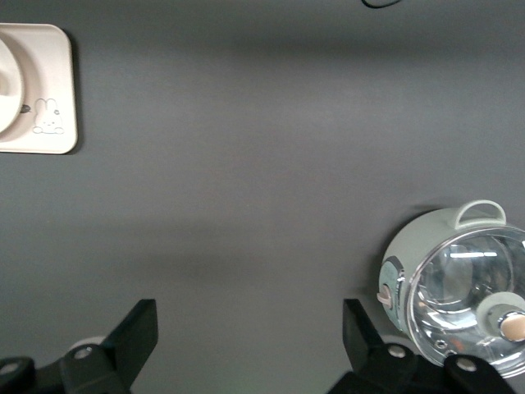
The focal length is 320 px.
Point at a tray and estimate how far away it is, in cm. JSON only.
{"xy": [52, 90], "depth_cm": 56.9}
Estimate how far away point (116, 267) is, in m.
0.626
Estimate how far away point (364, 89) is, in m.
0.545
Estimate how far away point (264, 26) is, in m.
0.535
